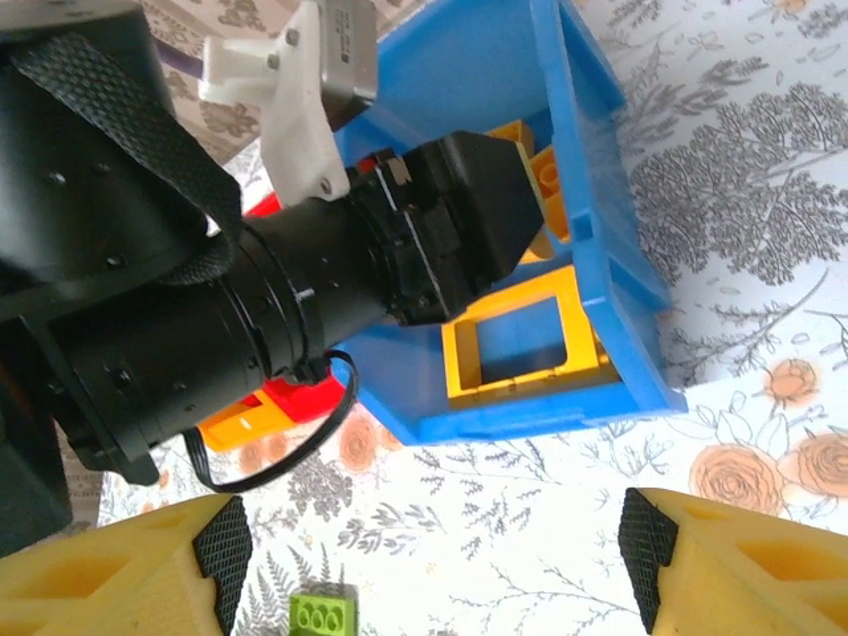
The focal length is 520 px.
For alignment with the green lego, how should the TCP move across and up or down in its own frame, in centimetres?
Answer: left 8.5 centimeters; down 29.1 centimeters
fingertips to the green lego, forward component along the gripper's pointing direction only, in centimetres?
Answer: approx. 18.3 centimeters
